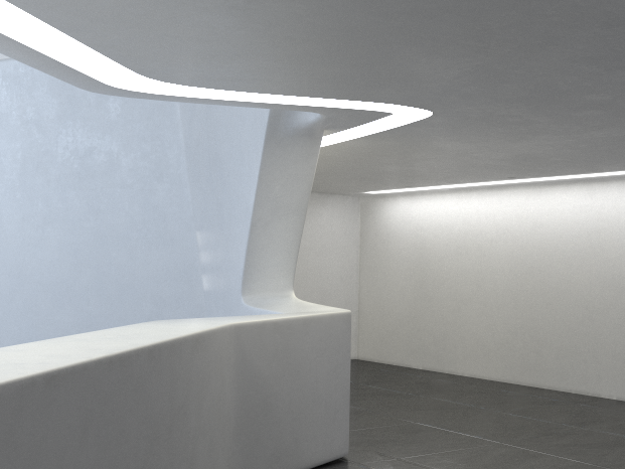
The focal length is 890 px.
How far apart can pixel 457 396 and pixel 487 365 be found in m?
2.48

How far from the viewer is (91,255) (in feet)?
50.4

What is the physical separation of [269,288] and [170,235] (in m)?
2.94

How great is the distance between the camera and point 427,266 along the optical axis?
1911 cm

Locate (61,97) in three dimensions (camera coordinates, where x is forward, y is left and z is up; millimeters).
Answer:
(15792, 4288, 2346)

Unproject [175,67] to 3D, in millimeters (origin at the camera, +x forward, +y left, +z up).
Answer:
(7092, 1056, 1288)

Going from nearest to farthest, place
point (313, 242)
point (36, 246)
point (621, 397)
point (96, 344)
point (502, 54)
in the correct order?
point (96, 344)
point (502, 54)
point (621, 397)
point (36, 246)
point (313, 242)

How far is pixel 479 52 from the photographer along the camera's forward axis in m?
6.77

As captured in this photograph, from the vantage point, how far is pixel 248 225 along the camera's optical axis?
11.7 metres

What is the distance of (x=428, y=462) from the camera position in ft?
33.0

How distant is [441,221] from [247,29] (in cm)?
1324

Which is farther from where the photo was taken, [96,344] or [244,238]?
[244,238]

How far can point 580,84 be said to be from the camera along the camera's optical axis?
306 inches

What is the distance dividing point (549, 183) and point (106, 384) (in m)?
12.4

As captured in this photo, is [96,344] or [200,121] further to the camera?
[200,121]

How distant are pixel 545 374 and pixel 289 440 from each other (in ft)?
27.5

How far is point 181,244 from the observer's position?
47.3 feet

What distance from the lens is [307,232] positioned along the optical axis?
20234 millimetres

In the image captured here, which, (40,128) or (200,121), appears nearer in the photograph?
(200,121)

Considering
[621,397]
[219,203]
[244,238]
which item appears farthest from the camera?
[621,397]

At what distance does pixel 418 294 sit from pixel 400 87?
38.2ft

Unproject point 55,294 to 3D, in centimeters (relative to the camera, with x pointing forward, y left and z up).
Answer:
(1576, 444, -105)

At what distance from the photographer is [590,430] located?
12.2 meters
